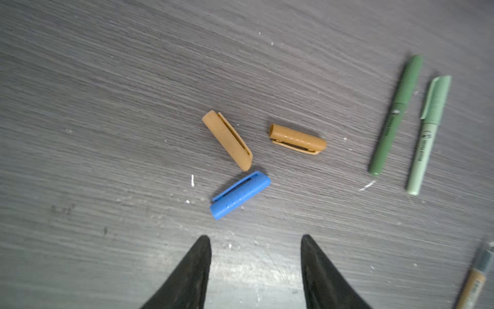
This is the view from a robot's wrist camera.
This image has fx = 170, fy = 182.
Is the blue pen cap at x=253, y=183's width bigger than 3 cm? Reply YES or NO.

NO

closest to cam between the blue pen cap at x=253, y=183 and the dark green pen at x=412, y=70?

Of the blue pen cap at x=253, y=183 and the dark green pen at x=412, y=70, the shallower in depth is the blue pen cap.

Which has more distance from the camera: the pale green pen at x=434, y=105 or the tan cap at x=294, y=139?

Depth comparison of the tan cap at x=294, y=139 and the pale green pen at x=434, y=105: the farther is the pale green pen.

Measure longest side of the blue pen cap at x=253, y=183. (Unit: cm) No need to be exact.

The longest visible dimension of the blue pen cap at x=253, y=183 is 6 cm.

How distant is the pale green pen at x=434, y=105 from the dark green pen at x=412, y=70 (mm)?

From the dark green pen at x=412, y=70 to the pale green pen at x=434, y=105 it is 51 mm.

